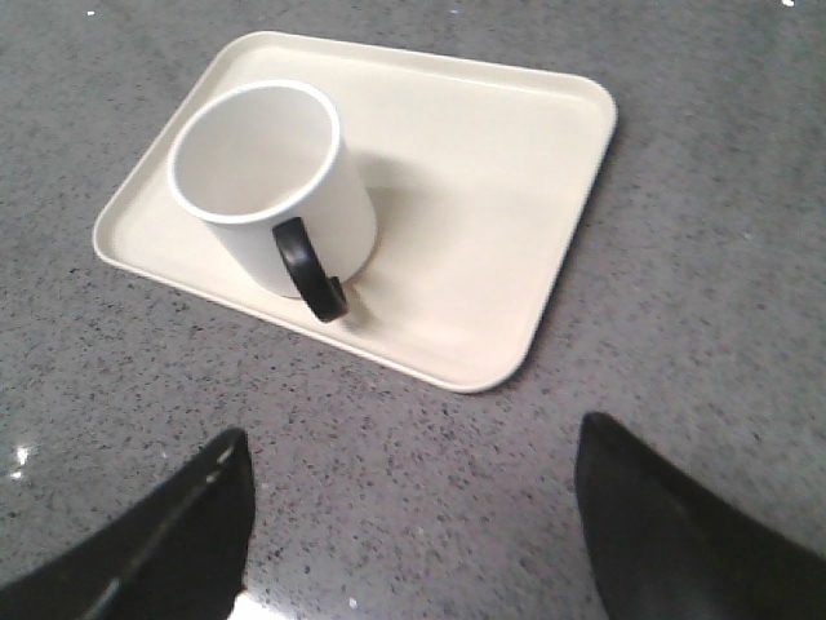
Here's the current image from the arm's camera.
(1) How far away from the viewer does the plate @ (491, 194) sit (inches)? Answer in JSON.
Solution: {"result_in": 15.3}
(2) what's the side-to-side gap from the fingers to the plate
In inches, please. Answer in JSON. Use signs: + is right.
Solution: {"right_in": 1.8}
